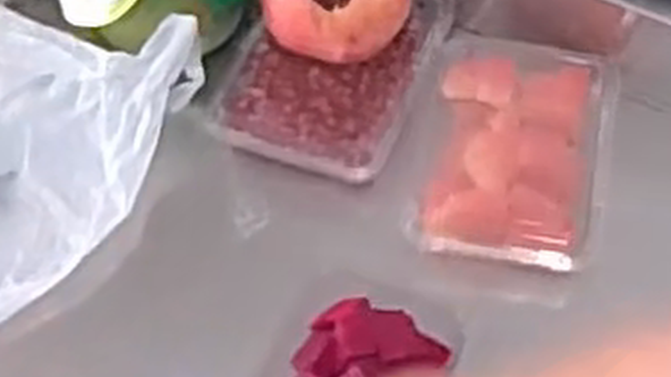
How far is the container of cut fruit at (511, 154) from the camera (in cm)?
84.6
